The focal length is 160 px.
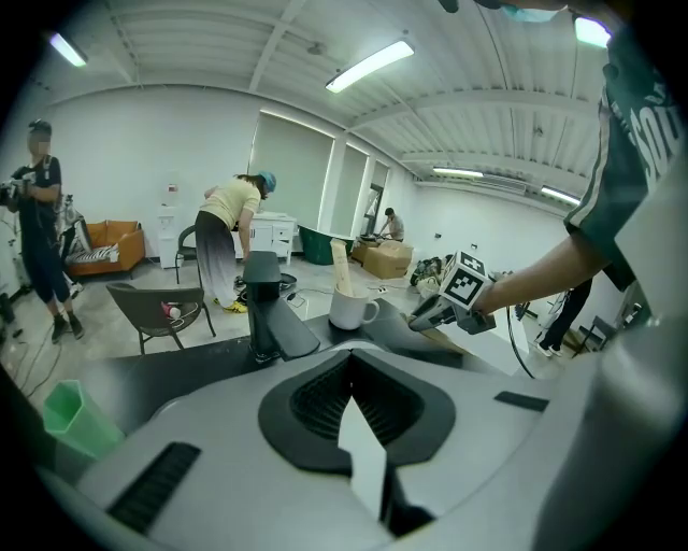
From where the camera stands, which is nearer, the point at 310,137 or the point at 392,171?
the point at 310,137

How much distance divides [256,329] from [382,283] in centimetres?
261.4

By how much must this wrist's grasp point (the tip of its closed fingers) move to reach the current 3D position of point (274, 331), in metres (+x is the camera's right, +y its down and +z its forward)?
(-0.089, 0.015, 0.061)

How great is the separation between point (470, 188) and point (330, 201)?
3561mm

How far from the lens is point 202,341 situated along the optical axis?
94.9 cm

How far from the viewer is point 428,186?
4.356 metres

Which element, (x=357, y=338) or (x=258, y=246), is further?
(x=258, y=246)

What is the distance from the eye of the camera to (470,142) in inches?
80.84

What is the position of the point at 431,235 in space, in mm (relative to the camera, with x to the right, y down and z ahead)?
(2594, -1115, 4524)

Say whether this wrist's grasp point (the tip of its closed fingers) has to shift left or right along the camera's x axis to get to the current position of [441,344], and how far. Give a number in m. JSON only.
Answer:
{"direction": "right", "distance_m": 0.242}

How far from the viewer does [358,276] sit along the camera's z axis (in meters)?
2.874

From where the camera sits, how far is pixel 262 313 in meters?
0.194

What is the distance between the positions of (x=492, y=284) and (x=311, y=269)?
2.618 meters

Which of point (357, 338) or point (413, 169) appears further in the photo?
point (413, 169)

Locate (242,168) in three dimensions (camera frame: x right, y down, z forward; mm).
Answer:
(-1642, -1646, 2064)

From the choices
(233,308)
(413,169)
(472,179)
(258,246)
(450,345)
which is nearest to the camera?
(450,345)

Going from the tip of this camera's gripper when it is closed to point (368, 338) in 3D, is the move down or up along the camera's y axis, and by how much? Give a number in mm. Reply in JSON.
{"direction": "down", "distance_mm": 104}

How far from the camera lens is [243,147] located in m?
1.923

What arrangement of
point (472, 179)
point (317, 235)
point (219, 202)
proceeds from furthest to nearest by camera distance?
point (472, 179) > point (317, 235) > point (219, 202)

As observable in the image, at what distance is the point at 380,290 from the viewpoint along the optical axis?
2451 millimetres

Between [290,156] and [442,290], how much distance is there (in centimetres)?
328.6

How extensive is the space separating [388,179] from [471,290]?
15.610 feet

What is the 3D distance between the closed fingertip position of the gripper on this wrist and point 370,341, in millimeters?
273

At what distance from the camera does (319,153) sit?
2776 mm

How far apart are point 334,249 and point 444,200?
16.668 ft

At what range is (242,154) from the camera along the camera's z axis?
1.959 m

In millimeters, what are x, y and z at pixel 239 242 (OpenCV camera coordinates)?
(-1533, -421, 2073)
